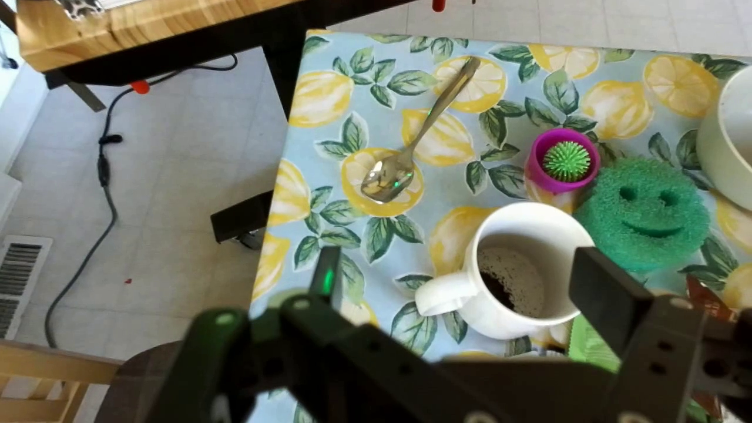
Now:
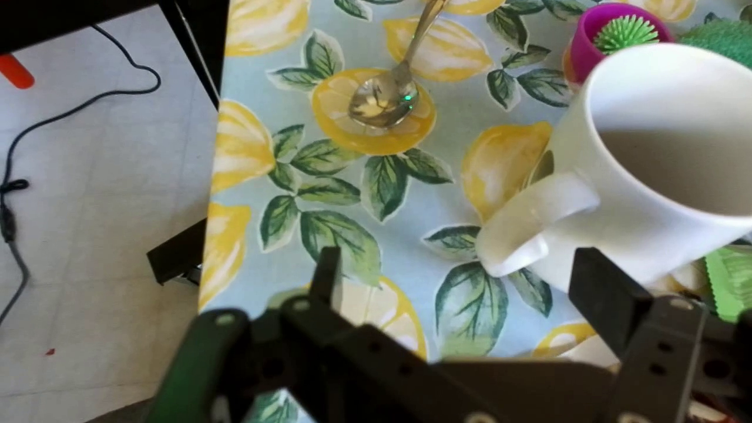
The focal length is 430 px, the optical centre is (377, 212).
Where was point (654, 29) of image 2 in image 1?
[586, 156]
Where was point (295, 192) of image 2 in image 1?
[319, 235]
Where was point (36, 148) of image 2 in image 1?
[130, 109]
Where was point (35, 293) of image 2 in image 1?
[120, 232]
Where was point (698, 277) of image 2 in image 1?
[567, 336]
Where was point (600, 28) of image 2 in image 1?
[547, 149]
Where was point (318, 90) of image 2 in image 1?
[346, 161]
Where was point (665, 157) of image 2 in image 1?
[552, 258]
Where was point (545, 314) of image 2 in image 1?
[458, 342]
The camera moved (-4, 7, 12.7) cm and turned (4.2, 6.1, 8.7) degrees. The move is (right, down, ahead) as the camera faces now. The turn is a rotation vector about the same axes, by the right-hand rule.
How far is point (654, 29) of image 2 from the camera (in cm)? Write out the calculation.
Match in image 1: (586, 156)
Lens distortion: small
Without the rotation = (586, 156) rotated by (-4.2, -6.1, -8.7) degrees = (523, 163)
Disparity in y = 163 - 29 = 134 px
Pixels from centre = 163 - 212 = -49 px
Depth = (focal length · move down - pixels from centre · move ahead) / disparity = (430 · 7 - (-49) · 12.7) / 134 = (3010 - (-622.3)) / 134 = 3632.3 / 134 = 27.1 cm
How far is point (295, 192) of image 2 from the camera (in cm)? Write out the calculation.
Match in image 1: (319, 235)
Lens distortion: small
Without the rotation = (319, 235) rotated by (-4.2, -6.1, -8.7) degrees = (278, 280)
Disparity in y = 280 - 192 = 88 px
Pixels from centre = 280 - 212 = 68 px
Depth = (focal length · move down - pixels from centre · move ahead) / disparity = (430 · 7 - 68 · 12.7) / 88 = (3010 - 863.6) / 88 = 2146.4 / 88 = 24.4 cm
